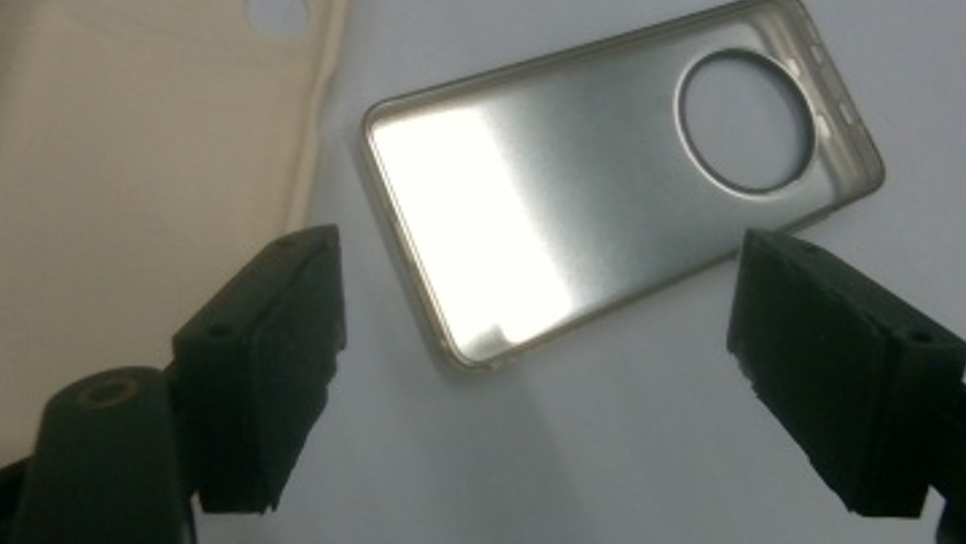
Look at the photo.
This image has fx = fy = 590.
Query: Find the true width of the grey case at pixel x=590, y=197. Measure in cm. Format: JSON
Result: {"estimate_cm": 8.1}
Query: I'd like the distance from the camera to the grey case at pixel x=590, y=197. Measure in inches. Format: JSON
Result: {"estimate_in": 7.2}
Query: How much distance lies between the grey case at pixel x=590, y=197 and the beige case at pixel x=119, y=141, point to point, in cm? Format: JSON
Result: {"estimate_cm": 13.2}
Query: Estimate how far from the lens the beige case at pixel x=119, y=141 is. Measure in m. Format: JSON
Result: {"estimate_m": 0.149}
